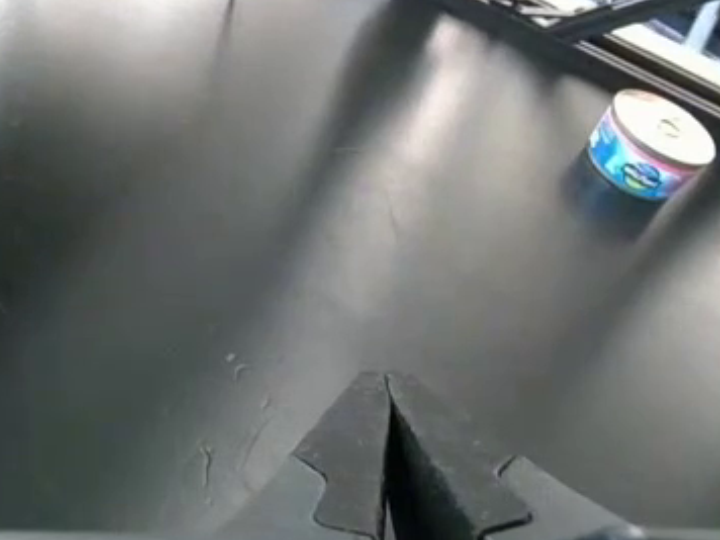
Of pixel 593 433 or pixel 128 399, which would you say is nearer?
pixel 128 399

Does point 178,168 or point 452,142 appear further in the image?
point 452,142

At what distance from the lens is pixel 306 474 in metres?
0.068

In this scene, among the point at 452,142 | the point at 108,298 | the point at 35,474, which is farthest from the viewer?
the point at 452,142

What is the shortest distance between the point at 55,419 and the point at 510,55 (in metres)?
0.500

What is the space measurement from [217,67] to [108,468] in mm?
296

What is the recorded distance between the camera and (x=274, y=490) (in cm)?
6.5

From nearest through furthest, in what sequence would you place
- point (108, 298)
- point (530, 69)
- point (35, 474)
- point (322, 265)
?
point (35, 474)
point (108, 298)
point (322, 265)
point (530, 69)

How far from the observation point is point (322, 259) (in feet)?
1.215

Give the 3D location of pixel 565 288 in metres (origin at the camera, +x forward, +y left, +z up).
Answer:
(0.421, -0.129, -0.012)

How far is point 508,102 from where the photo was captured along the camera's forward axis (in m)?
0.549

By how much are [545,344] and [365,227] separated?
126 millimetres

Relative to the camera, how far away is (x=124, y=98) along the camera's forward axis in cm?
40.5

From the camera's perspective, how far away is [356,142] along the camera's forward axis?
1.476ft

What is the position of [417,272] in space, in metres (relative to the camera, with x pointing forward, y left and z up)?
(0.388, -0.033, -0.001)

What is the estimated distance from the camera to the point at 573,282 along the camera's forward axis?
428 mm

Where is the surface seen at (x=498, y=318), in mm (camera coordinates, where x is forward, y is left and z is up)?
(384, -80, -28)

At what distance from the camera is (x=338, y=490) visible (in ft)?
0.213

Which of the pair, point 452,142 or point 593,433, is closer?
point 593,433

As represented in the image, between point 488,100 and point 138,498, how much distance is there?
1.357 feet

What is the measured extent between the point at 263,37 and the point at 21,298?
290 mm

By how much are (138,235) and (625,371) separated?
28.8cm

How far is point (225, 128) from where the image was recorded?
41.6 cm
